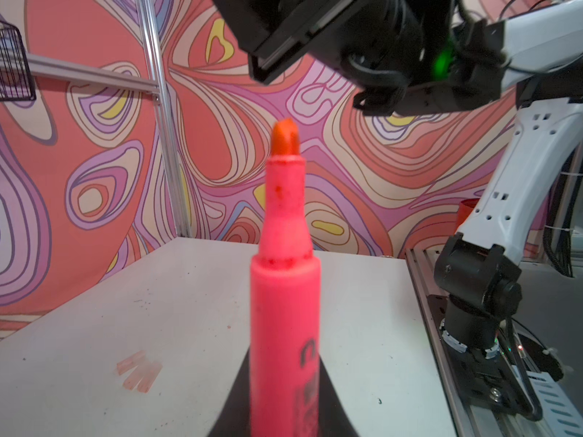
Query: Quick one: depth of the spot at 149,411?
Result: Close to 30.1 centimeters.
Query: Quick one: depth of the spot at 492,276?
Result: Close to 30.5 centimeters.
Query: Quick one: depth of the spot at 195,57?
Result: Close to 68.7 centimeters.
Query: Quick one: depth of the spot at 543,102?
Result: Close to 31.7 centimeters.
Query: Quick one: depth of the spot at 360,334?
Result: Close to 40.8 centimeters.
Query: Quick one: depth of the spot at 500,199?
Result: Close to 32.5 centimeters.
